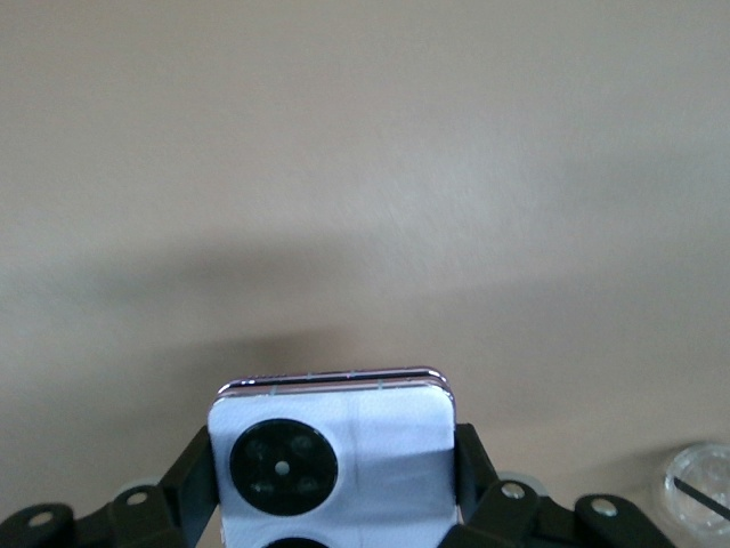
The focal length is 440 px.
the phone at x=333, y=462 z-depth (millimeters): 129
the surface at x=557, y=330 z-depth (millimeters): 277
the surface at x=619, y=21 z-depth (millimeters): 266
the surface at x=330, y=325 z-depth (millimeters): 266
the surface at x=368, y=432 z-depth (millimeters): 131
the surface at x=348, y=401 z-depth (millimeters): 130
